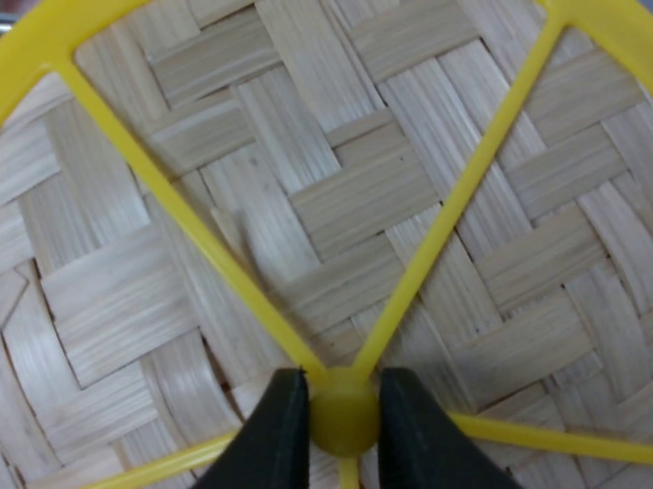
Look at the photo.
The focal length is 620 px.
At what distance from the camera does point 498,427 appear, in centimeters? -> Around 12.1 cm.
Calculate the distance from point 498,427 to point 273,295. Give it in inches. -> Close to 2.1 in.
